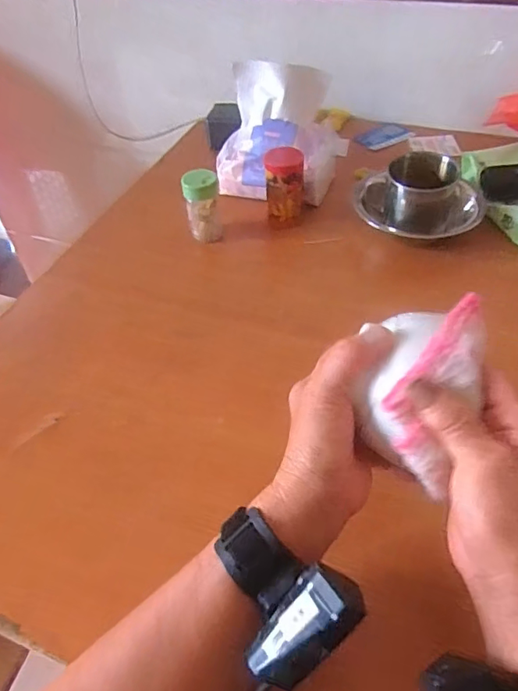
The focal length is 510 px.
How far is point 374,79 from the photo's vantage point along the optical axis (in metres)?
0.862

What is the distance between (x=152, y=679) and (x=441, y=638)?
202 mm

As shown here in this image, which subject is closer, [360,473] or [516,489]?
[516,489]

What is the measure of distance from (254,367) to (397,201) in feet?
0.909

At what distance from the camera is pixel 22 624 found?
0.365 metres

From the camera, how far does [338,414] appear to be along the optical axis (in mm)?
324

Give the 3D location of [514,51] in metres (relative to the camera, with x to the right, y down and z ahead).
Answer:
(0.369, -0.425, 0.739)

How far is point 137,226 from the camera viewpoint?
672 mm

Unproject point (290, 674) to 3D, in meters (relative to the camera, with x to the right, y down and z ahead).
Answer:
(0.017, 0.182, 0.283)

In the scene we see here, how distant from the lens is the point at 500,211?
0.626m

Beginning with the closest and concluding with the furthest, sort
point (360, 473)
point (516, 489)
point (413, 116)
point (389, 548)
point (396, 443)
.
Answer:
1. point (516, 489)
2. point (396, 443)
3. point (360, 473)
4. point (389, 548)
5. point (413, 116)

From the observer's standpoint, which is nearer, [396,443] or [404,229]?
[396,443]

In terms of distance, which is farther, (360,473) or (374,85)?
(374,85)

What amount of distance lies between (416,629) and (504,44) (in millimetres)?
778

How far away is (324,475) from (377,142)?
2.130 ft

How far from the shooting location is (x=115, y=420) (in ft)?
1.556

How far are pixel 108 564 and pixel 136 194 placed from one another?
51.2 cm

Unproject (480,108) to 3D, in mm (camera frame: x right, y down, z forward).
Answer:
(348, -373, 804)

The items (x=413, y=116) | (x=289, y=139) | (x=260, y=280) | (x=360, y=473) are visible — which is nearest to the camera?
(x=360, y=473)

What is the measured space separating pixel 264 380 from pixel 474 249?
0.327m

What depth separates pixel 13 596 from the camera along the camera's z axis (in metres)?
0.379

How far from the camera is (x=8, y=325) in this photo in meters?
0.552

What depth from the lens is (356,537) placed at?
0.391 m
